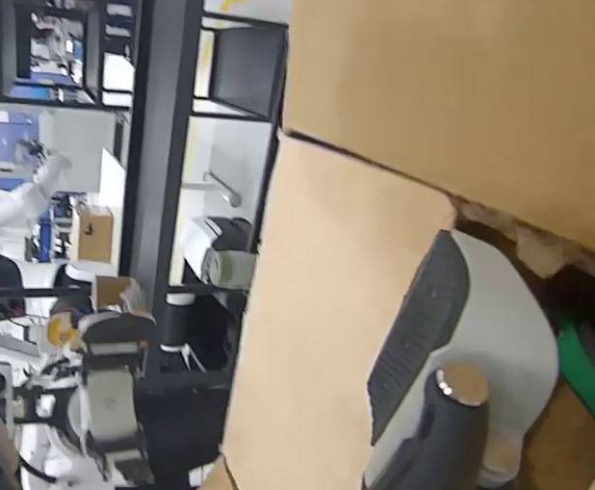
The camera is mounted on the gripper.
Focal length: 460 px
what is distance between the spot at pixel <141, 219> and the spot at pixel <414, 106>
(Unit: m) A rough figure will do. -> 0.82 metres
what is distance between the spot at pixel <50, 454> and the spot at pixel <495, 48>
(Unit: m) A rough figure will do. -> 0.51 metres
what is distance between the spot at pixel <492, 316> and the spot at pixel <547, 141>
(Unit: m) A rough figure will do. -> 0.05 metres
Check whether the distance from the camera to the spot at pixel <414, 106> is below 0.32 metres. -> yep
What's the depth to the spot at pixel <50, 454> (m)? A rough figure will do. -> 0.44 metres
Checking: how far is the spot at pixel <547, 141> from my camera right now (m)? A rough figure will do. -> 0.12 metres
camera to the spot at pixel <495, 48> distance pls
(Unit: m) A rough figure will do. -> 0.12 metres
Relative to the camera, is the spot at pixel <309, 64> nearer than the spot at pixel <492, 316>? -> nope
